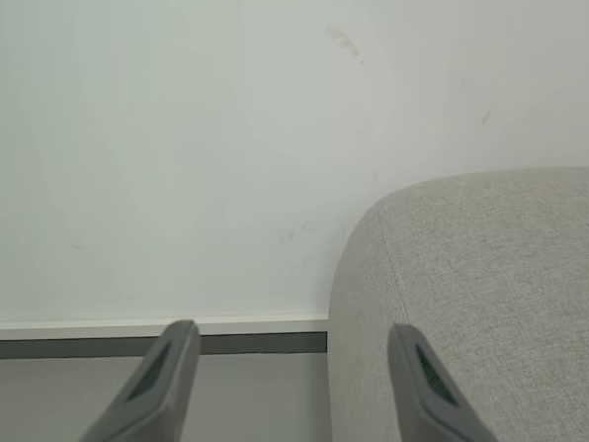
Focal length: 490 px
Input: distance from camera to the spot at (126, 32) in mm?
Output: Approximately 497 millimeters
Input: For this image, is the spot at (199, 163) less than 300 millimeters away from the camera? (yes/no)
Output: No
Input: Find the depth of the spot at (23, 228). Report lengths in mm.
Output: Approximately 611 millimeters
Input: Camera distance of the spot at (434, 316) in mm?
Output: Approximately 278 millimeters
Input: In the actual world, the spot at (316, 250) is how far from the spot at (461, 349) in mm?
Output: Approximately 380 millimeters
